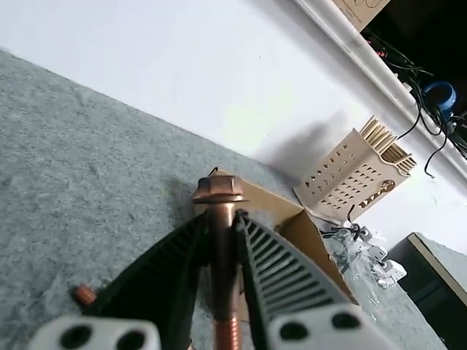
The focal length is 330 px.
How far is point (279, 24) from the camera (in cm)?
46.0
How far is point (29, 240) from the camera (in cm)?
21.3
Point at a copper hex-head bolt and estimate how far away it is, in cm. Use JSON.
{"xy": [220, 192], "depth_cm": 10.9}
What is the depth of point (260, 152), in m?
0.612
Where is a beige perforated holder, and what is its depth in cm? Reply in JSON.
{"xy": [354, 175], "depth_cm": 55.9}
